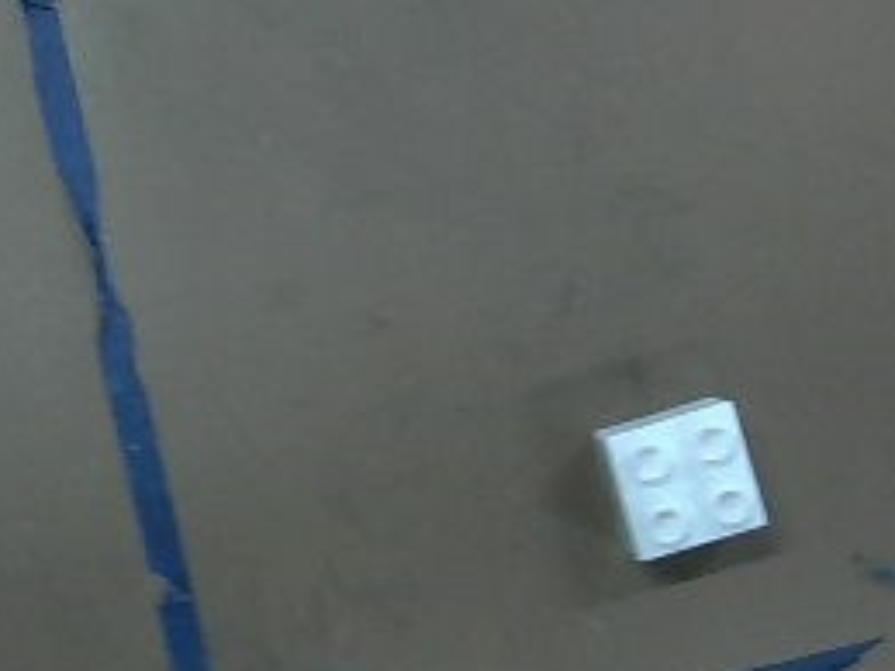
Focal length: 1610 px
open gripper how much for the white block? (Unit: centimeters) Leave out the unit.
3.2
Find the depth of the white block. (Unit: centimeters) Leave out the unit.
38.8
